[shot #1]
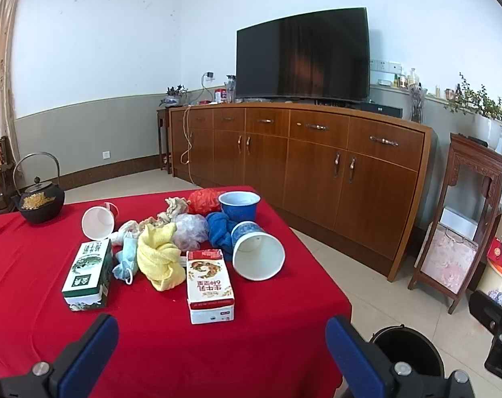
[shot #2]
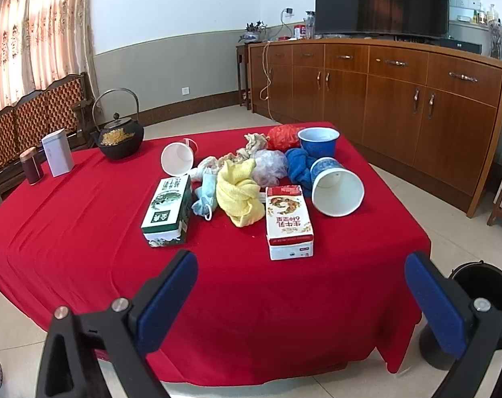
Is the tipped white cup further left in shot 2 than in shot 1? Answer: No.
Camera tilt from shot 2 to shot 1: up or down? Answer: Up.
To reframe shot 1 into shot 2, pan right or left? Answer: Left.
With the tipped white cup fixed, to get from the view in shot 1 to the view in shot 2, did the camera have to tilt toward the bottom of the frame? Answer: Yes.
